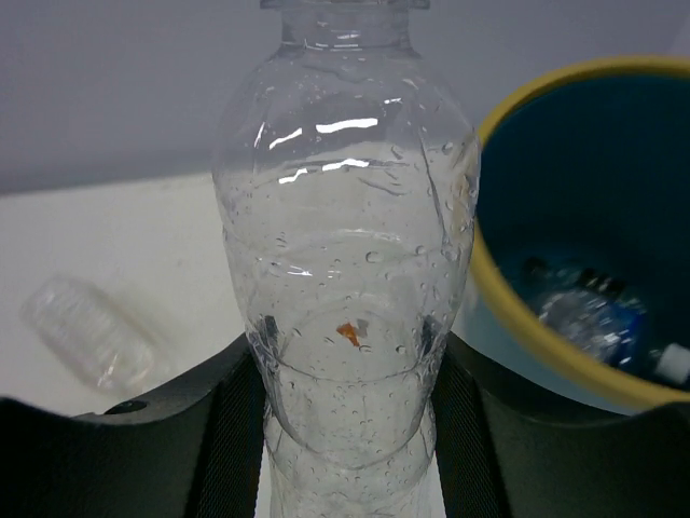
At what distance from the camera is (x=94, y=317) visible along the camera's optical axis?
506 millimetres

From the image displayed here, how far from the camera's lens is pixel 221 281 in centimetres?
58.9

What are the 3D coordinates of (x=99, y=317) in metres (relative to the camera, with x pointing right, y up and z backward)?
(-0.305, -0.062, -0.505)

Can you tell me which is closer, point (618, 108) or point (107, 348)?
point (618, 108)

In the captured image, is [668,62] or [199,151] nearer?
[668,62]

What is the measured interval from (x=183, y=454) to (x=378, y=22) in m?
0.493

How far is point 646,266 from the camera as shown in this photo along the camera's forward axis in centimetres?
42.1

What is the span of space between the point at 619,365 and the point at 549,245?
0.156 meters

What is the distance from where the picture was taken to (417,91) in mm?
537

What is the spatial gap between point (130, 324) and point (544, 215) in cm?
49.7

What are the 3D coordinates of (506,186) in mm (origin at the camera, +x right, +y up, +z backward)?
(130, 68, -360)

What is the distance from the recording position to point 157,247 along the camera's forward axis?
630mm

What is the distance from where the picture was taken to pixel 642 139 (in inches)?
13.45

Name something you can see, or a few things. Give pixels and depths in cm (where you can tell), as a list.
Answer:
- bottle (345, 260)
- bin (588, 313): 42.1 cm

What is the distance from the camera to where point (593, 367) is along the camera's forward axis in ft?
0.689

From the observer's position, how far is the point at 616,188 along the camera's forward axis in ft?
1.283

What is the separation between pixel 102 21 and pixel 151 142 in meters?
0.196

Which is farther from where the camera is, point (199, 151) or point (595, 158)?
point (199, 151)
